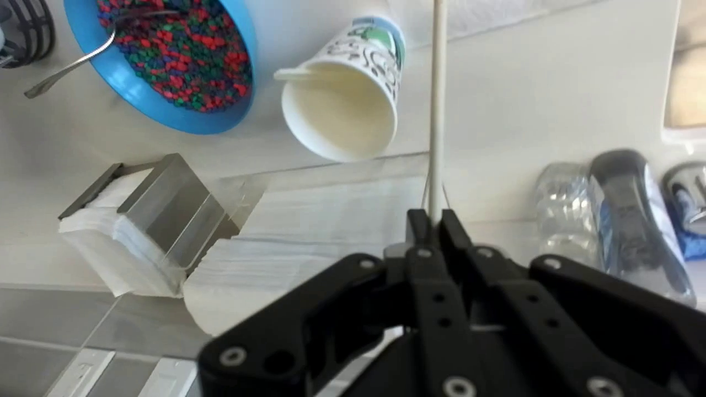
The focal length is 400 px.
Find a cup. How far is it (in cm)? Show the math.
Position in the image: (339, 102)
Endpoints: (334, 160), (348, 26)
Size in the image = √((348 − 334)² + (160 − 26)²) = 135 px
Physical size ≈ 10.7 cm
Depth = focal length × physical size / size in the image = 400 × 10.7 / 135 = 31.7 cm
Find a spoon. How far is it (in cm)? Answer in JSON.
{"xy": [55, 76], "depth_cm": 38.8}
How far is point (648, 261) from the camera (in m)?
0.354
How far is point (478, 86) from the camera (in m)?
0.375
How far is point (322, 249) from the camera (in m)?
0.413
